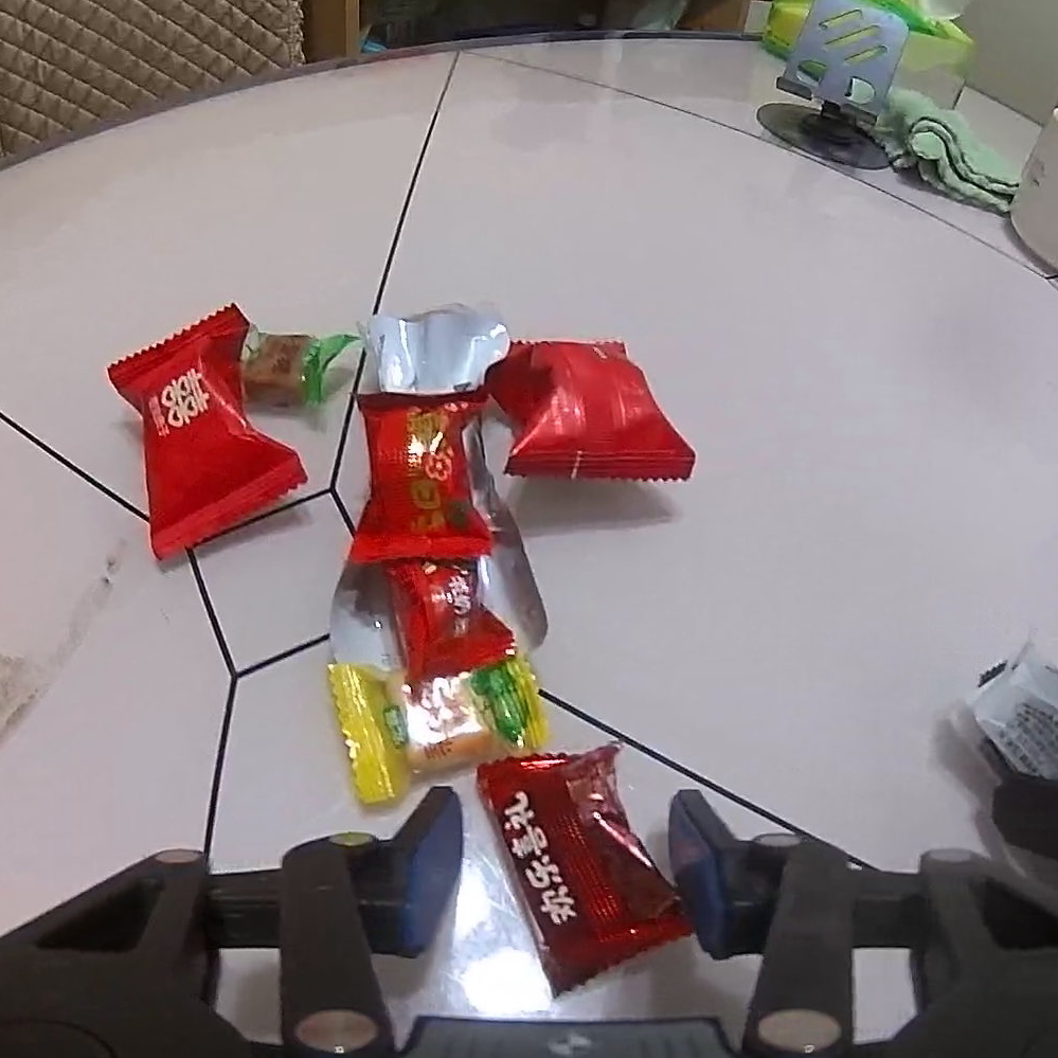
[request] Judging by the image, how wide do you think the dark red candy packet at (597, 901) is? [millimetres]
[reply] Something like 27 millimetres.
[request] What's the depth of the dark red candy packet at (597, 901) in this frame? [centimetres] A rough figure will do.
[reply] Maybe 16 centimetres.
